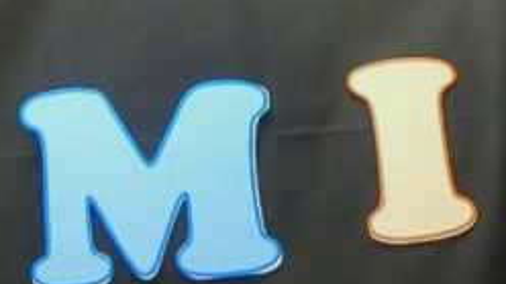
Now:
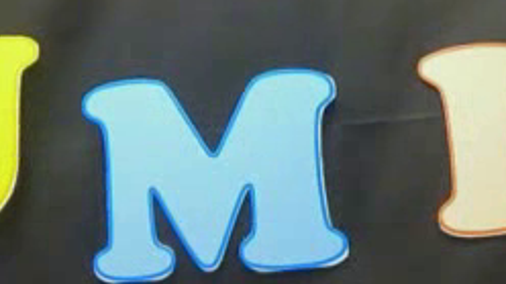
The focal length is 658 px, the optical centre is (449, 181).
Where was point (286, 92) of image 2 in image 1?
[221, 103]
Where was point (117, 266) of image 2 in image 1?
[54, 275]
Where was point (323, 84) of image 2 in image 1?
[257, 96]
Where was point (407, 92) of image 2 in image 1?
[337, 105]
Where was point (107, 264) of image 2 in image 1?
[44, 273]
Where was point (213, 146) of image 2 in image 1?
[149, 155]
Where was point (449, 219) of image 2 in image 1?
[379, 227]
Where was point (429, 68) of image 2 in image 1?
[358, 81]
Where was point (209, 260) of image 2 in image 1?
[146, 268]
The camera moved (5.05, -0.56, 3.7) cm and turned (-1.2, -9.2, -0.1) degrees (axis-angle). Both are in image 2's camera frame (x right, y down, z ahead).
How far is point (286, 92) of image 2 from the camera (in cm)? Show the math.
Match in image 1: (221, 103)
Lens distortion: too large to triangulate
Depth ≈ 92.3 cm
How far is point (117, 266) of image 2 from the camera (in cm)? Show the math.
Match in image 1: (54, 275)
Lens distortion: too large to triangulate
Depth ≈ 84.2 cm
